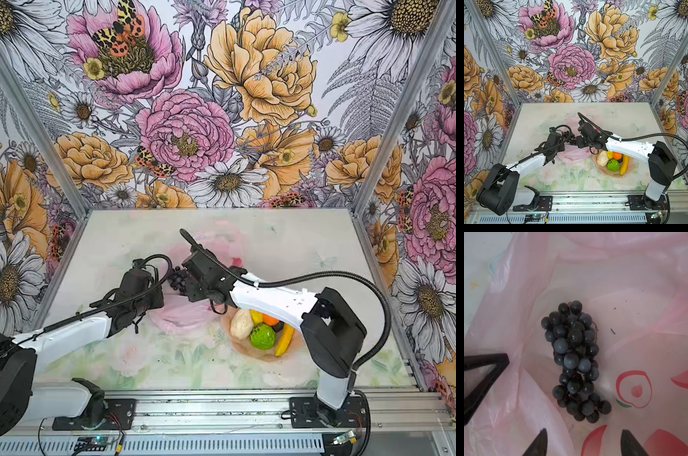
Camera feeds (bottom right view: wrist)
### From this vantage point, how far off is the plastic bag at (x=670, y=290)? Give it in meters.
Approximately 0.217 m.

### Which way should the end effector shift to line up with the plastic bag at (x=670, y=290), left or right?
Right.

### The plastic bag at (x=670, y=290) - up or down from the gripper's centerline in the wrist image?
Up.

